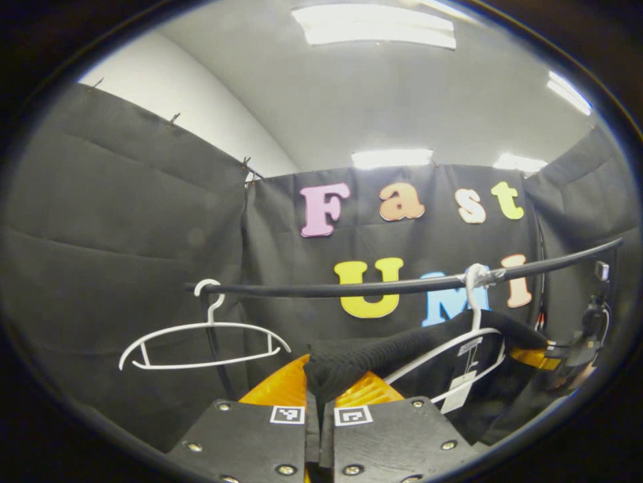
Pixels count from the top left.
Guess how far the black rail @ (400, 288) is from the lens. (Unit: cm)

Around 23.4cm

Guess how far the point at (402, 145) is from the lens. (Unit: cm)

Around 258.0cm

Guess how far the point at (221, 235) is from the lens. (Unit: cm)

Around 103.8cm

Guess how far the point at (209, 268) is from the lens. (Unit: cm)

Around 90.9cm

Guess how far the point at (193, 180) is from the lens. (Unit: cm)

Around 90.6cm

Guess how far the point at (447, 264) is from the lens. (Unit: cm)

Around 90.7cm

